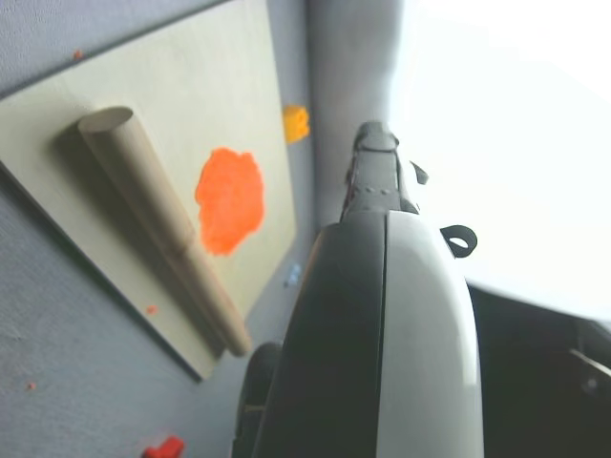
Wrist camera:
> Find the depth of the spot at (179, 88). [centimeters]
19.7 centimeters
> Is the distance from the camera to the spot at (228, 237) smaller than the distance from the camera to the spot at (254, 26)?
nope
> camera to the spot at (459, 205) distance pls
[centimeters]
45.1 centimeters
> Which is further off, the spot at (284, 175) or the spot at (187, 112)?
the spot at (284, 175)
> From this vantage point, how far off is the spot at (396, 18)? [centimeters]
30.3 centimeters
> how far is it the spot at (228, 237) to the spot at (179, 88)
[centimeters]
13.5 centimeters
